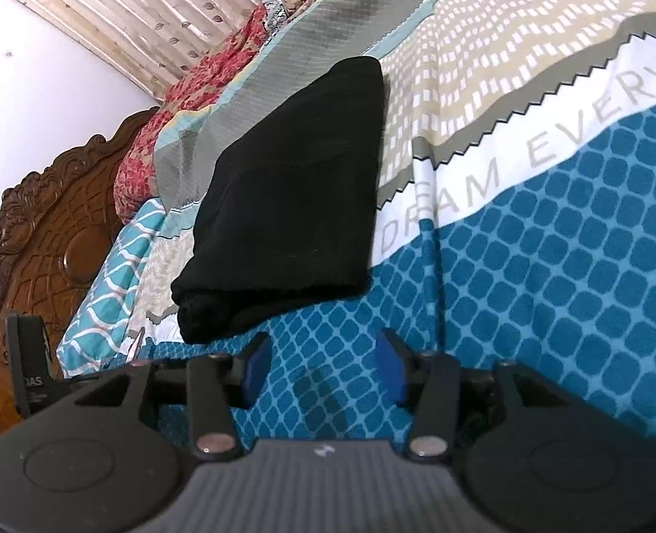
the red floral quilt at (195,105) further than 40 cm from cam
Answer: yes
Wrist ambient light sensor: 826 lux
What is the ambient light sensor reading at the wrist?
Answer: 826 lux
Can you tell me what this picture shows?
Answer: A black two-fingered gripper points towards a folded black cloth lying on a patterned bedspread, with a carved wooden headboard and a curtain behind.
What's the camera depth reading for point (255,32)?
Answer: 99.1 cm
Measure point (255,32) to the carved wooden headboard at (41,253), straight line.
Answer: 107.5 cm
Which is nearer to the camera, would you say: the carved wooden headboard at (41,253) or point (349,1)?
Answer: point (349,1)
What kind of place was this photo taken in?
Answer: It looks like a bedroom, with the camera held over a bed.
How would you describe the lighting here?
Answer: Bright and fairly even
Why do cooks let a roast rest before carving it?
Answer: Resting helps the meat hold on to its juices when it is cut.
